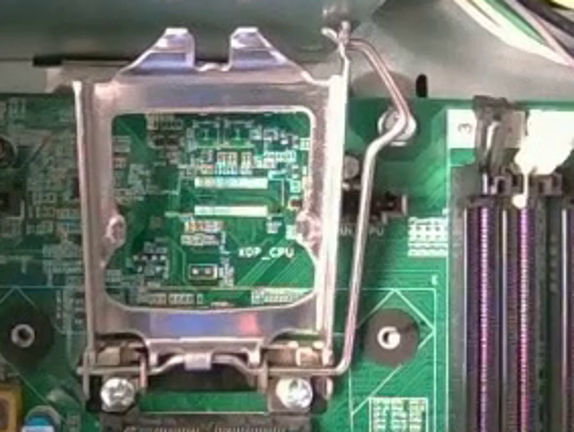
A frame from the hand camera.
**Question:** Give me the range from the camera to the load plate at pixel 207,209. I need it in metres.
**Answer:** It's 0.164 metres away.

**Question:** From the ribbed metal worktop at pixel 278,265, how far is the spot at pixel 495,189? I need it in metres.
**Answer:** I don't see a ribbed metal worktop.

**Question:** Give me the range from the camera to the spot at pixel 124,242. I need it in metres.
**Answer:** Close to 0.161 metres.

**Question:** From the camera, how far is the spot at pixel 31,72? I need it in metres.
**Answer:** 0.166 metres, roughly.

